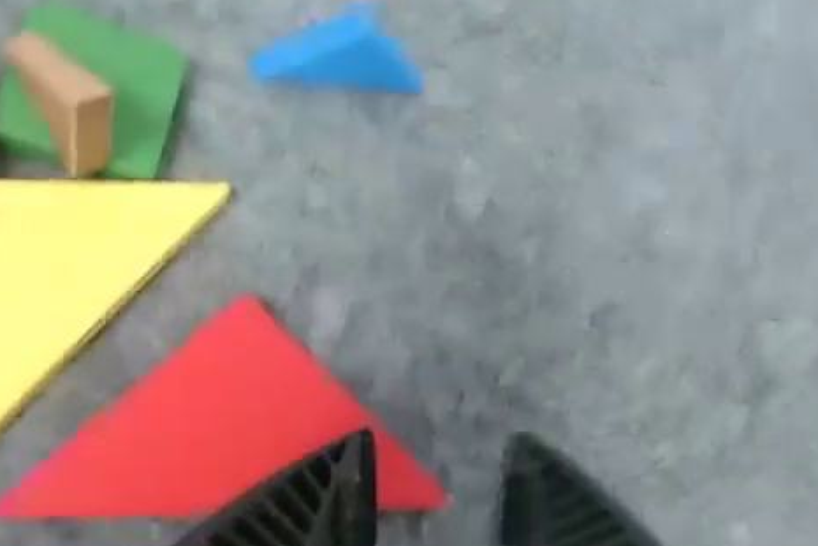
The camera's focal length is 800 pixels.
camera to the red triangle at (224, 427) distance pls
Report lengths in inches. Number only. 6.9
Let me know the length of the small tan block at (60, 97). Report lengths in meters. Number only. 0.032
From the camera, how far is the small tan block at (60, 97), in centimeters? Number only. 16.1
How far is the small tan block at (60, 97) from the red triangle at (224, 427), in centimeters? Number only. 7.5
